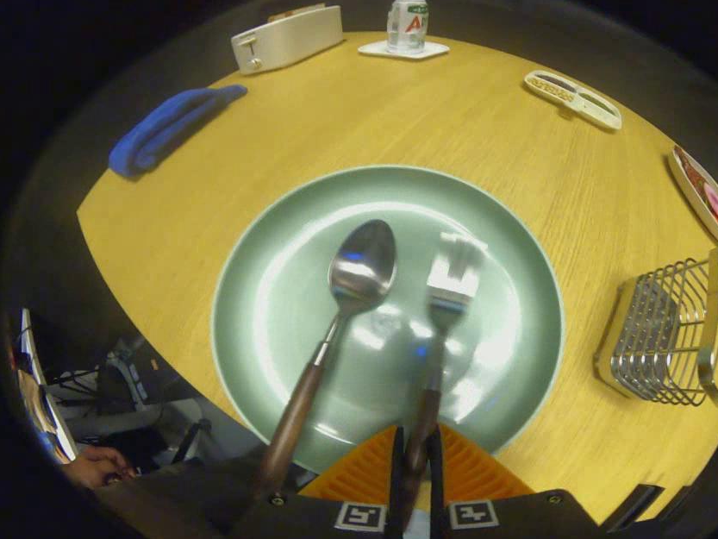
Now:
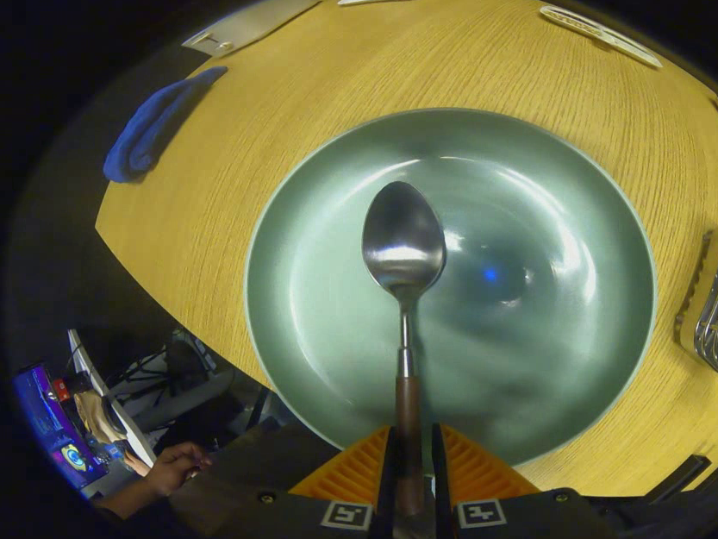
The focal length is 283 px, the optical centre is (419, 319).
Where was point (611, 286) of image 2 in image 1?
[533, 321]
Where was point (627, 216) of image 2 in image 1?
[547, 262]
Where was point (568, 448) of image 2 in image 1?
hidden
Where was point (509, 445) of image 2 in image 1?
hidden
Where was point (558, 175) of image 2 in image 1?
[493, 233]
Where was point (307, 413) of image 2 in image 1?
[251, 420]
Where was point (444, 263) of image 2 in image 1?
[394, 296]
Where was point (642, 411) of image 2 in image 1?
[576, 439]
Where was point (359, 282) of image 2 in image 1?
[319, 306]
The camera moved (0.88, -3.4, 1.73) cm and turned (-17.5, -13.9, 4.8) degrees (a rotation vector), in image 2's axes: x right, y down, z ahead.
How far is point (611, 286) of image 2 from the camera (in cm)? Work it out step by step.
In image 1: (533, 321)
Lens distortion: too large to triangulate
Depth by eye ≈ 12.0 cm
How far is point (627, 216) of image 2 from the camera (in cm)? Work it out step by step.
In image 1: (547, 262)
Lens distortion: too large to triangulate
Depth by eye ≈ 9.5 cm
